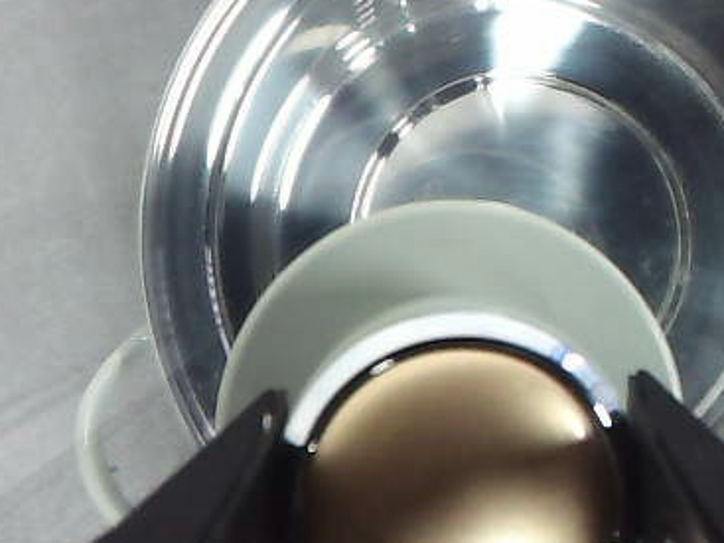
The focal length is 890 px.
Q: So how far away from us is the surface at (196, 354) in this picture, in cm? Answer in a sentence.
A: The surface at (196, 354) sits 27.0 cm from the camera.
Q: When you look at this photo, can you tell me which of the two, the surface at (6, 279) or the surface at (498, 350), is positioned farther away from the camera that took it? Answer in a sentence.
A: Of the surface at (6, 279) and the surface at (498, 350), the camera is farther from the surface at (6, 279).
Q: Find the depth of the surface at (474, 376). I need it in cm. Answer in a sentence.
A: Relative to the camera, the surface at (474, 376) sits at a depth of 10.2 cm.
